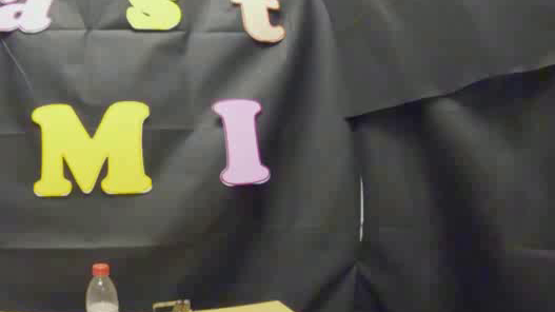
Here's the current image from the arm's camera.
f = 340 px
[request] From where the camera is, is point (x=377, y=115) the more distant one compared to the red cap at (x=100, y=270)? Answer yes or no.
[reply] Yes
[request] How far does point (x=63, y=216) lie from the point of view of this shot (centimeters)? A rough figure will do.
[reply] 81 centimeters
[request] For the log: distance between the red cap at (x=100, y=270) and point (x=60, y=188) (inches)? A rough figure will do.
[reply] 18 inches
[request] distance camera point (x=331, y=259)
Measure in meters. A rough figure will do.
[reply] 1.10 meters
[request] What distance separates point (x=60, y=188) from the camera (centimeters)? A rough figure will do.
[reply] 82 centimeters
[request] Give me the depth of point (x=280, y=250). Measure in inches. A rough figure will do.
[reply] 43 inches
